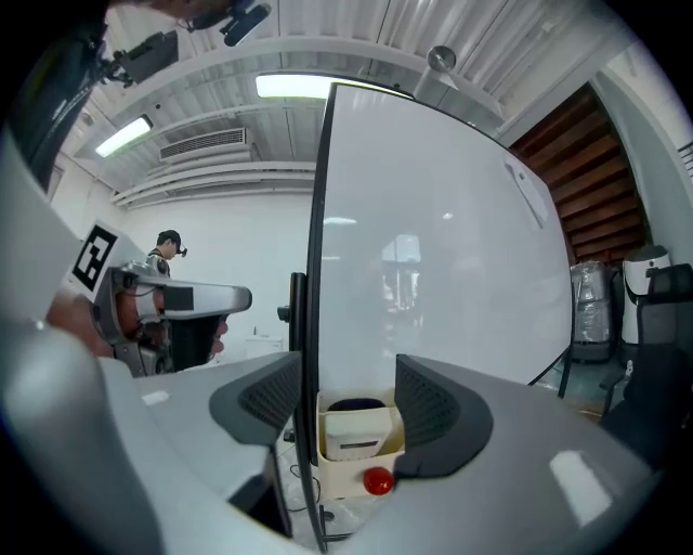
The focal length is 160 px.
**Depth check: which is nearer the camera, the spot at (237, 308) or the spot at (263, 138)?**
The spot at (237, 308).

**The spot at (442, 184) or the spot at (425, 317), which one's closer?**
The spot at (425, 317).

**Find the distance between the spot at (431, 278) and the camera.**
0.263 m.

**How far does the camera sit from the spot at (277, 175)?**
1.704 m.

